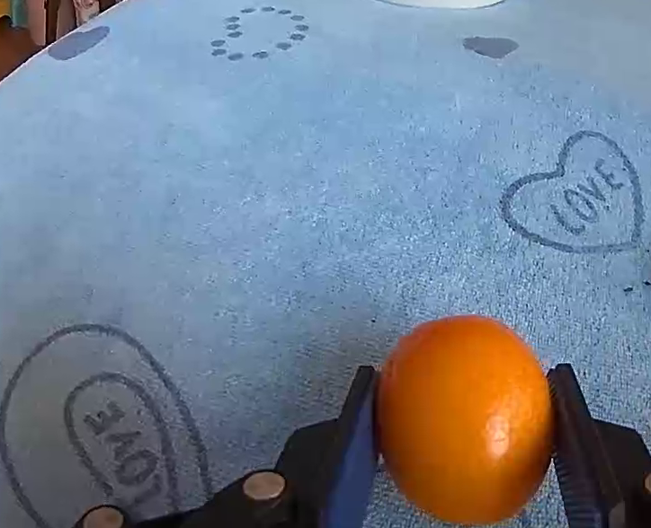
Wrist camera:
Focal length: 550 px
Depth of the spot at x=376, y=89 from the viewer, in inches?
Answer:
9.8in
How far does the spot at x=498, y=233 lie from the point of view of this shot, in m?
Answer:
0.190m
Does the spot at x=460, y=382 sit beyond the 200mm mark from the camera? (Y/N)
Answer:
N
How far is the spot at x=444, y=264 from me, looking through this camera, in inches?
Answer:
7.1in
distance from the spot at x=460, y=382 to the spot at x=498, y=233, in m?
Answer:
0.106m
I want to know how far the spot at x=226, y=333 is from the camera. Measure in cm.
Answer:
16.2cm
